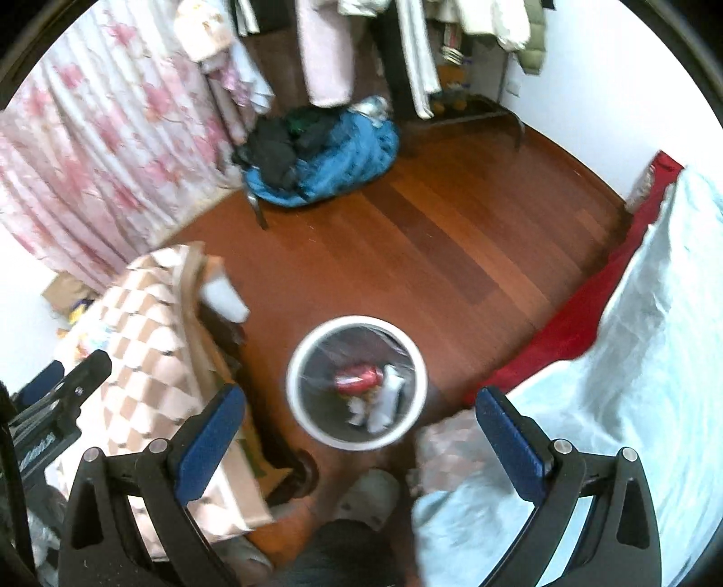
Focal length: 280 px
- Depth check: is the spot at pixel column 181, row 122 in front of the red can at pixel column 357, row 378 from the camera's point of view? (Y/N)
- N.
- what is distance of the wood floor at pixel column 429, row 253 to the camera
No need to be exact.
- 905 millimeters.
- How far does the camera sit from the spot at pixel column 489, row 472? No need to be exact.
- 209 millimeters.
- Is it the case that the spot at pixel column 475, row 116 is closer to the camera than the spot at pixel column 298, row 109? (Y/N)
- N.
- Distance of the red can at pixel column 357, row 378 relative to the spot at pixel column 475, row 116? No need to be exact.
- 1305 millimeters.
- Depth reading at the spot at pixel column 300, row 328? No need to be exact.
- 848 millimeters.
- From the camera's point of view, is the spot at pixel column 477, row 305 more than 580 millimeters away? (Y/N)
- Y.
